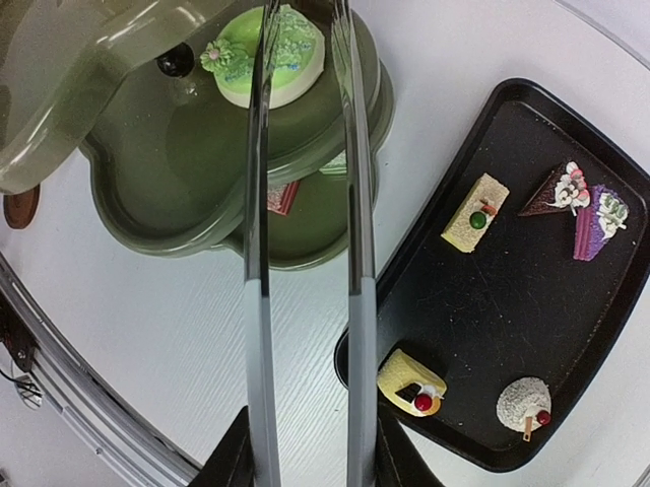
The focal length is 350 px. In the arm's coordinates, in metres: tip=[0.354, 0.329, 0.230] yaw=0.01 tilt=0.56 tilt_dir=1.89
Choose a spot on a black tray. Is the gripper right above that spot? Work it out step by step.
Black tray: at (506, 311)
Spot straight below the gripper: (362, 314)
Offset right in the image ≈ 0.139 m
Offset up in the image ≈ -0.002 m
Image right, in the arm's axes = (cos(yaw), sin(yaw)) = (cos(0.01), sin(0.01)) = (1.000, 0.010)
Image up, in the arm's axes = (-sin(yaw), cos(yaw)) = (-0.010, 1.000)
Move = offset right · image right + offset up · image up = 0.139 · (1.000, 0.010) + (-0.002) · (-0.010, 1.000) = (0.139, -0.001) m
Goal = tip + move = (0.354, 0.329) + (0.139, -0.001) = (0.493, 0.328) m
Distance to move = √(0.139² + (-0.001)²) = 0.139 m
Lined up (within 0.02 m)? 0.139 ≥ 0.02, so no
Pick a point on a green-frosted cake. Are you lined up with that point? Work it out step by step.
Green-frosted cake: at (229, 56)
Spot straight below the gripper: (362, 314)
Offset right in the image ≈ -0.057 m
Offset up in the image ≈ 0.163 m
Image right, in the arm's axes = (cos(yaw), sin(yaw)) = (cos(0.01), sin(0.01)) = (1.000, 0.010)
Image up, in the arm's axes = (-sin(yaw), cos(yaw)) = (-0.010, 1.000)
Move = offset right · image right + offset up · image up = -0.057 · (1.000, 0.010) + 0.163 · (-0.010, 1.000) = (-0.059, 0.162) m
Goal = tip + move = (0.354, 0.329) + (-0.059, 0.162) = (0.295, 0.491) m
Distance to move = √((-0.059)² + 0.162²) = 0.172 m
Lined up (within 0.02 m)? 0.172 ≥ 0.02, so no
